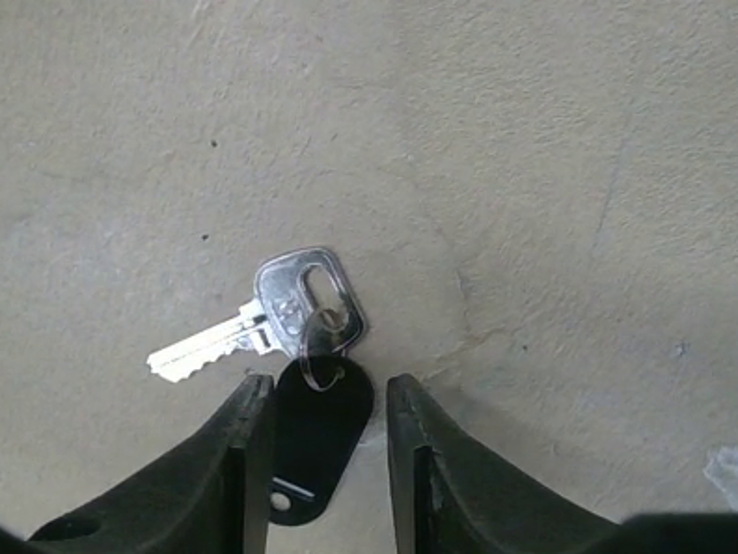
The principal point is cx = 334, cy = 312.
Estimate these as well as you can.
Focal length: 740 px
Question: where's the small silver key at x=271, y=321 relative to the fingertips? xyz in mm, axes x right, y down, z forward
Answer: (-13, -14, 16)

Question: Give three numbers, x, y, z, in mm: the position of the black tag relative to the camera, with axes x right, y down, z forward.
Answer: (-3, 26, 168)

